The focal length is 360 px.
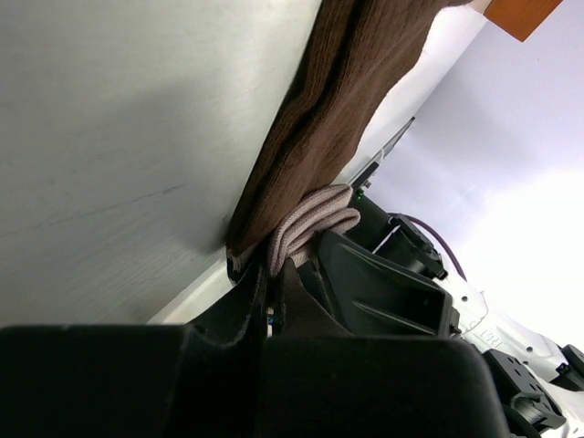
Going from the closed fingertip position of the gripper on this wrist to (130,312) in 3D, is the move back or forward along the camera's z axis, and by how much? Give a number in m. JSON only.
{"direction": "back", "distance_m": 0.054}

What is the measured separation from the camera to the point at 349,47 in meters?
0.091

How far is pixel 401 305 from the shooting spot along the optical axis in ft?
0.606

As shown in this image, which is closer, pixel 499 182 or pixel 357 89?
pixel 357 89

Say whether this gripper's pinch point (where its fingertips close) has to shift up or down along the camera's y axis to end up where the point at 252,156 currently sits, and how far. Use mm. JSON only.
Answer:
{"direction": "up", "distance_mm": 35}

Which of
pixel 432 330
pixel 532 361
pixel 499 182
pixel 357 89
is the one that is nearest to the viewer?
pixel 357 89

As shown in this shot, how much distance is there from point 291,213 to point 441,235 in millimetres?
692

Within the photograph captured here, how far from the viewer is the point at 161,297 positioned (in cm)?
11.0

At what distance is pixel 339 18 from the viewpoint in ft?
0.267

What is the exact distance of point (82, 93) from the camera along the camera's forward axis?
3.8 centimetres

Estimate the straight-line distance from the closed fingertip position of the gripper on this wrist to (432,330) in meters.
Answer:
0.092

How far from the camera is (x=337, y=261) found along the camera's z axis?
0.158 m

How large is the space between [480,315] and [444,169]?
339 mm

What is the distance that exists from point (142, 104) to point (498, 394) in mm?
314

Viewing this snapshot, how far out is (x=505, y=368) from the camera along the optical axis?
0.274 m

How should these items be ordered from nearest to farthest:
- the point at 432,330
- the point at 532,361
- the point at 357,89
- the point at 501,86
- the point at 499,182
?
the point at 357,89, the point at 432,330, the point at 532,361, the point at 501,86, the point at 499,182

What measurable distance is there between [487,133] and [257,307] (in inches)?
25.81

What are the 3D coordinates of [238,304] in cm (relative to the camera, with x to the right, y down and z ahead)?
(-1.3, 2.1, 9.2)

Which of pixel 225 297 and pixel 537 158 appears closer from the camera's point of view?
pixel 225 297

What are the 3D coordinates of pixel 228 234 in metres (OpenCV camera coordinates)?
(-0.021, 0.004, 0.123)

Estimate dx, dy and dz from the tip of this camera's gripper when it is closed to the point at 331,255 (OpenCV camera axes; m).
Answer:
(0.024, -0.003, 0.007)

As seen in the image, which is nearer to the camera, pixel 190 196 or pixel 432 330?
pixel 190 196

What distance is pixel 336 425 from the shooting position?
0.094 ft

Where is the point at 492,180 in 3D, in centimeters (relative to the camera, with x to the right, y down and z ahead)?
(37.0, -7.6, 65.0)

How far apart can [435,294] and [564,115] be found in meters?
0.541

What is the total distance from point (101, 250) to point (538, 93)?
0.674 m

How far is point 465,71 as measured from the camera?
0.586 metres
